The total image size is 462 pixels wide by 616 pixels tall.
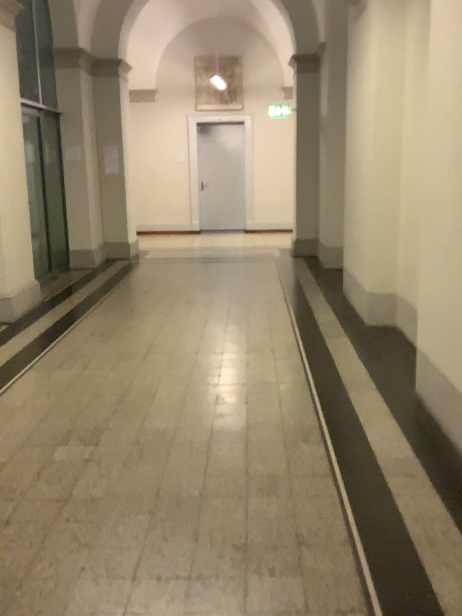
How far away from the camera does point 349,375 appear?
478 cm

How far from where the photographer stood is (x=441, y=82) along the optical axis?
3785mm

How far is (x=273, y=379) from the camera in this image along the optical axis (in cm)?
474

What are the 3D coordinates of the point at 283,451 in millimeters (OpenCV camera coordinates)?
(267, 732, 3550)

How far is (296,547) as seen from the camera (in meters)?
2.67

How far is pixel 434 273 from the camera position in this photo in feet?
13.1

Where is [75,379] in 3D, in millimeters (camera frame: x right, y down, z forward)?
(-1067, 490, 4803)

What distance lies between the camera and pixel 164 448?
11.9 ft

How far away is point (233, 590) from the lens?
241 cm

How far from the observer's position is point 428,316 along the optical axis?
4.14 m

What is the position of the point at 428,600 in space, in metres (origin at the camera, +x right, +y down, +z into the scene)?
(0.65, 0.97, 2.31)

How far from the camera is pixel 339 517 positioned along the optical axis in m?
2.89

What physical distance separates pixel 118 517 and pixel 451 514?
1.38 meters
